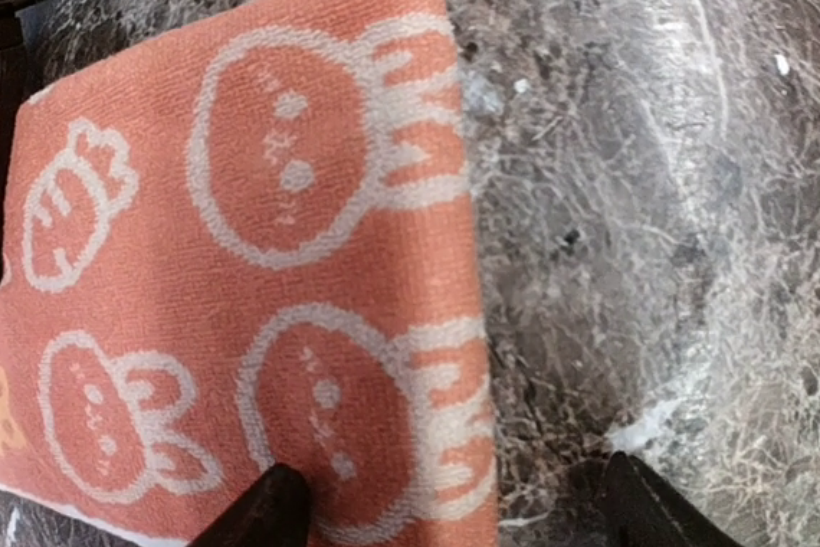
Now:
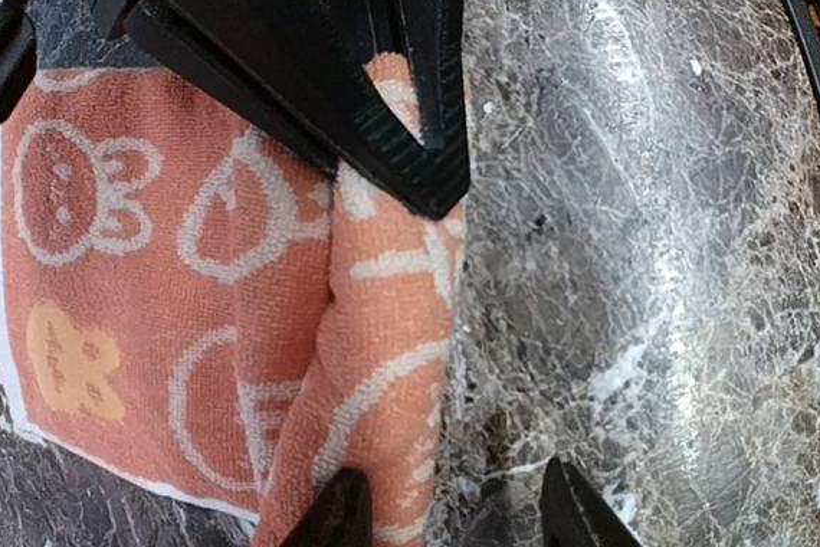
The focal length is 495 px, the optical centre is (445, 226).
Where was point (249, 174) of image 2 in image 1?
moved
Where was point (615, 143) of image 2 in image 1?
[676, 148]
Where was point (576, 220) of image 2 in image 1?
[616, 242]
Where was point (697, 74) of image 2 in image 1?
[782, 73]
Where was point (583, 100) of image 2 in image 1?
[641, 88]
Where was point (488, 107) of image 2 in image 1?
[521, 85]
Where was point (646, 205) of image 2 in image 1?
[705, 231]
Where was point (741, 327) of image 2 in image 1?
[791, 389]
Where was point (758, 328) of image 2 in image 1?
[810, 392]
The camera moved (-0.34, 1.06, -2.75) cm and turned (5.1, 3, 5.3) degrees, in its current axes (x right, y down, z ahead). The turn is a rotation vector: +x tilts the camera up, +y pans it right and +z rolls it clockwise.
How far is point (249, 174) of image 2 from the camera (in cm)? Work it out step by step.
In image 1: it moved, so can't triangulate
Depth by eye: about 10.9 cm
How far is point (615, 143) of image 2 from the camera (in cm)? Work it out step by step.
In image 1: (676, 148)
Lens distortion: too large to triangulate
Depth by eye: about 12.9 cm
